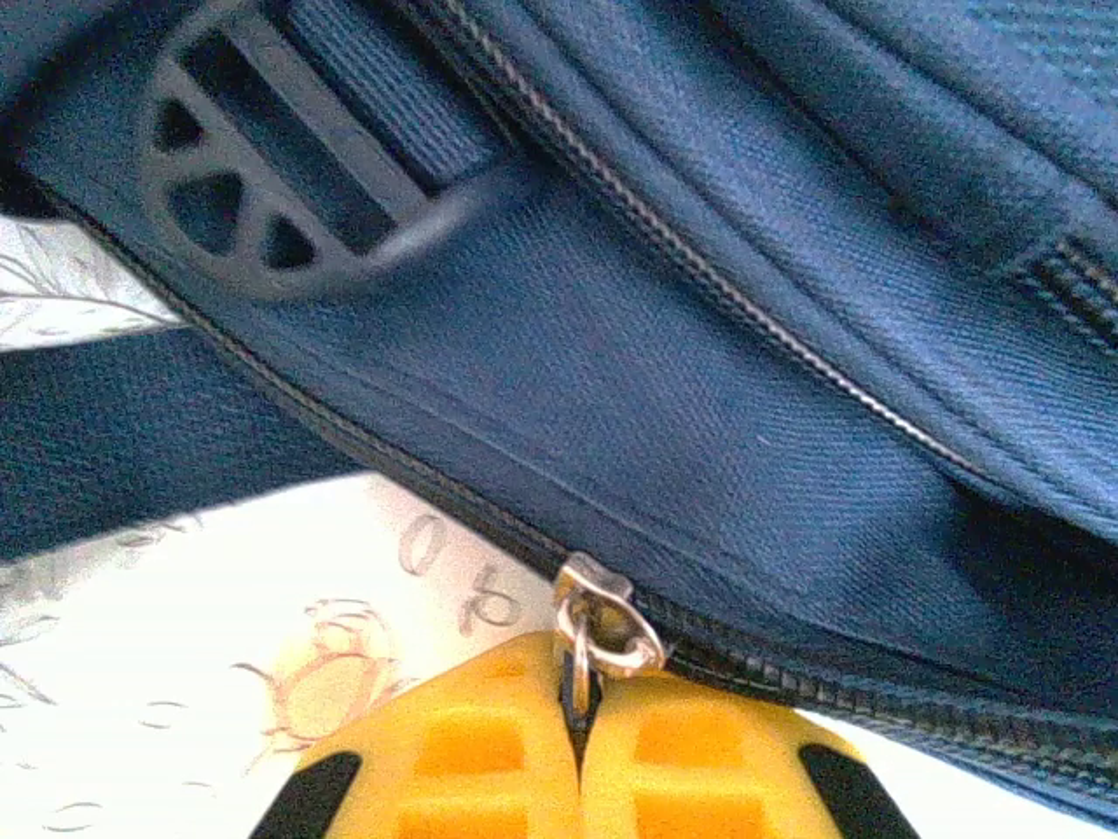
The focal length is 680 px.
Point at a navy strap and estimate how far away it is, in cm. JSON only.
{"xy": [123, 446], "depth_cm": 8.8}
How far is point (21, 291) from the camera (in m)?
0.091
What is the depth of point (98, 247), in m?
0.092
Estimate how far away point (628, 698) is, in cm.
7.3
